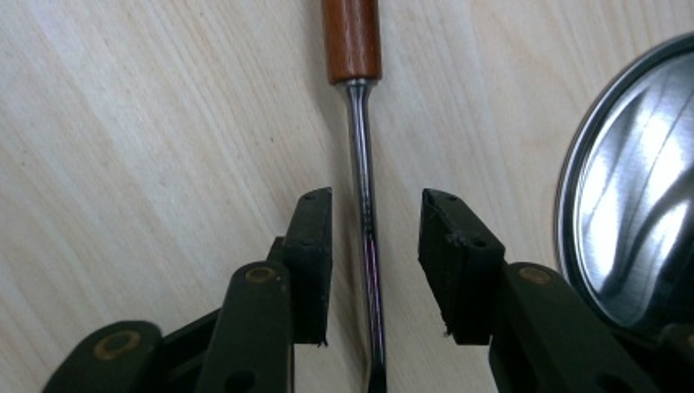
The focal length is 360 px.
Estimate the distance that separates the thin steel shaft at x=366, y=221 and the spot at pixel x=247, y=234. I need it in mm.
Close to 52 mm.
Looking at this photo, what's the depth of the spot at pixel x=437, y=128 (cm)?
13.4 cm or so.
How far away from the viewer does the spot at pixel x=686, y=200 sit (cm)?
It's roughly 15.5 cm from the lens.
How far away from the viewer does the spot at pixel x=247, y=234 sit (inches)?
The camera is 5.0 in from the spot at pixel x=247, y=234.
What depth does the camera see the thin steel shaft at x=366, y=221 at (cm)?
Looks like 9.6 cm.
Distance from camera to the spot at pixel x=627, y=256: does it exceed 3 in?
yes
